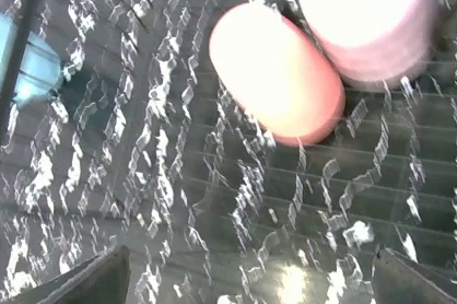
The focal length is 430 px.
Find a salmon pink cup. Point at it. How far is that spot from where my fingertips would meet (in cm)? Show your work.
Where the fingertips would meet: pixel (247, 258), depth: about 14.9 cm
Salmon pink cup: pixel (276, 72), depth: about 29.1 cm
Ahead = object depth - fingertip depth = 29.1 - 14.9 = 14.2 cm
Right of the fingertips: about 1.8 cm
Down from the fingertips: about -10.8 cm
Total distance = sqrt(ahead^2 + right^2 + down^2) = sqrt(14.2^2 + 1.8^2 + (-10.8)^2) = 17.9 cm
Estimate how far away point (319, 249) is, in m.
0.373
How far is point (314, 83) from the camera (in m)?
0.321
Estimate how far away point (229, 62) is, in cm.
29.0
